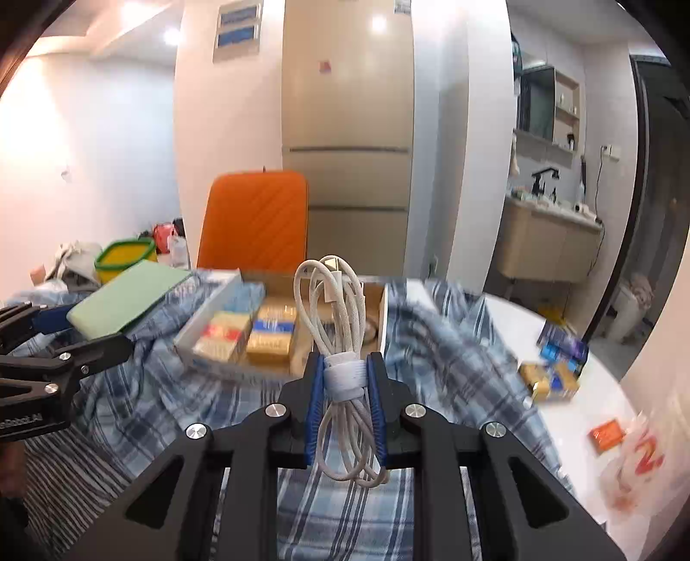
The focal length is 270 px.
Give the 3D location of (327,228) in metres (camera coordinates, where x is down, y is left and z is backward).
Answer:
(-0.260, 0.070, -1.080)

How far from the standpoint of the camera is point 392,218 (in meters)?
1.046

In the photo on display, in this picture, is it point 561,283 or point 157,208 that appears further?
point 157,208

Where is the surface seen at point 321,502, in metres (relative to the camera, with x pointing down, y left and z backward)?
(0.171, 0.019, -0.164)

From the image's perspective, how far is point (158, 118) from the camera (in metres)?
2.070

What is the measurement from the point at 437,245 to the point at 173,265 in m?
2.330

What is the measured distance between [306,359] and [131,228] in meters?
3.255

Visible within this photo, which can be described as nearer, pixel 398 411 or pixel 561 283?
pixel 398 411

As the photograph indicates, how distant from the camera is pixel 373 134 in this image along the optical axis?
2.871 feet

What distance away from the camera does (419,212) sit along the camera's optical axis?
5.084 ft

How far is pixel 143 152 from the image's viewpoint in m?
2.086

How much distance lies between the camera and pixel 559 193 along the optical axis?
4.180 feet

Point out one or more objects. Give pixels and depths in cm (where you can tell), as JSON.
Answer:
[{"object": "orange packet", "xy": [606, 433]}, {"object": "cardboard box", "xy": [202, 319], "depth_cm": 31.7}, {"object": "shirt", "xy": [431, 357], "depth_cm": 30.5}, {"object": "coiled white cable", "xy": [340, 345]}]

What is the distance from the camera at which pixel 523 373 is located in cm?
26.3

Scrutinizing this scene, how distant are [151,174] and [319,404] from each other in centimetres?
349.0

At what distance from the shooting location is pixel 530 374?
0.252 m

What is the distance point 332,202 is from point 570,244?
1.328 metres

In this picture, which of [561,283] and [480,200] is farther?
[561,283]
